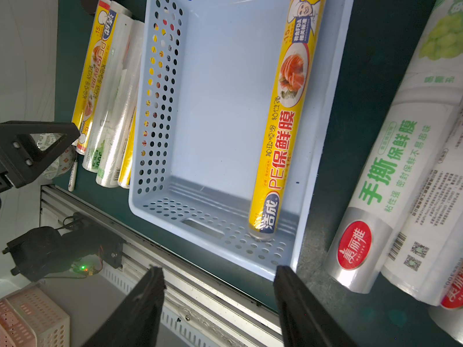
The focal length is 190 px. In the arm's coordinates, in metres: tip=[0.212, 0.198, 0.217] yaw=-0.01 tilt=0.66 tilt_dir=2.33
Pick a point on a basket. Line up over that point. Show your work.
Basket: pixel (204, 101)
Going straight down, the gripper lands at: (279, 212)
Gap right in the image ≈ -0.125 m
Gap up in the image ≈ 0.157 m
Image right, in the arm's axes = (cos(yaw), sin(yaw)) = (cos(-0.01), sin(-0.01)) = (1.000, -0.010)
Image up, in the arm's axes = (-sin(yaw), cos(yaw)) = (0.010, 1.000)
Move = gap right × image right + gap up × image up = -0.125 × (1.000, -0.010) + 0.157 × (0.010, 1.000) = (-0.123, 0.158) m
Target = tip + move = (0.212, 0.198) + (-0.123, 0.158) = (0.089, 0.356) m
Distance to move = √((-0.123)² + 0.158²) = 0.200 m
Already lined up (within 0.02 m)? 0.200 ≥ 0.02, so no
